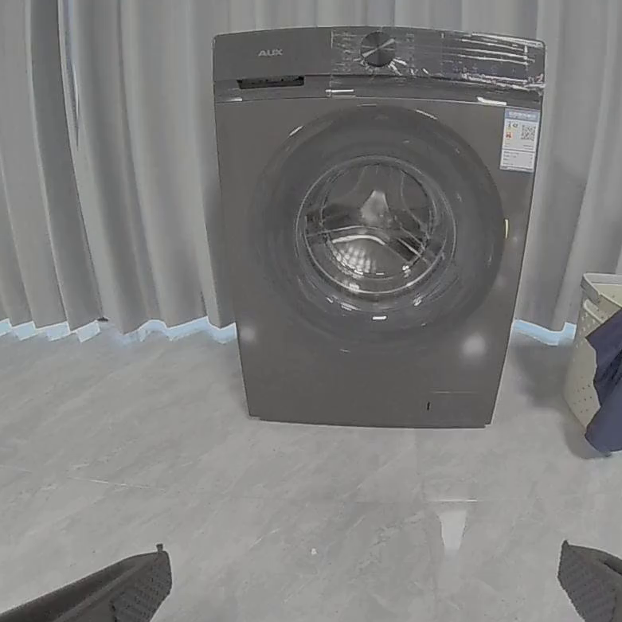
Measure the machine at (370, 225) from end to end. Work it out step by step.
True size ≈ 59.0 cm
Endpoints: (222, 221), (526, 231)
Apparent size = √((526 - 222)² + (231 - 221)²) = 304 px
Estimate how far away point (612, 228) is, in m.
1.273
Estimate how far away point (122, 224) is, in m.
1.291
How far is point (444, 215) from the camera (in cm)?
75.2
